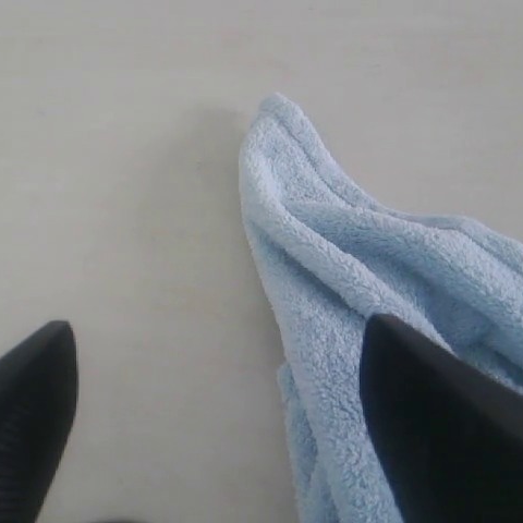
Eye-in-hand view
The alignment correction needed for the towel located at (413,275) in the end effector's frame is 102 mm to the right and 48 mm down.
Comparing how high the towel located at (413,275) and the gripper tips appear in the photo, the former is higher.
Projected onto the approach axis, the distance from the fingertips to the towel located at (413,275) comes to 161 mm.
